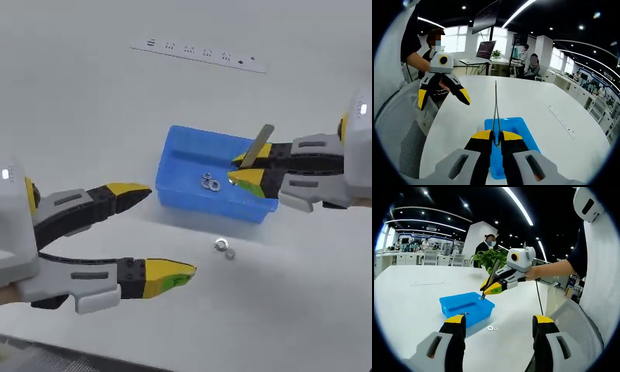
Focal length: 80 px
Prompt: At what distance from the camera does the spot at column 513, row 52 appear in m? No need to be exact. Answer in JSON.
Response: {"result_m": 1.8}

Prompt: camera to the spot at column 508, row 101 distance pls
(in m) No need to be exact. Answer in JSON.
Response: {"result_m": 0.4}

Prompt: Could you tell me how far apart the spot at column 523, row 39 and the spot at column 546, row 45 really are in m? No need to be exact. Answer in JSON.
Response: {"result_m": 2.8}

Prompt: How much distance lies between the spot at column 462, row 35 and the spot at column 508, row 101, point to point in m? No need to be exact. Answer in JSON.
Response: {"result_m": 4.7}

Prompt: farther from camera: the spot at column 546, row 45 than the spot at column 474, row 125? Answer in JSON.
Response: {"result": true}

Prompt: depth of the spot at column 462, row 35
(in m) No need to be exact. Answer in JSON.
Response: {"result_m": 3.3}

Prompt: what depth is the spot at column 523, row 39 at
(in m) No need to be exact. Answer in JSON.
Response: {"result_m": 1.5}

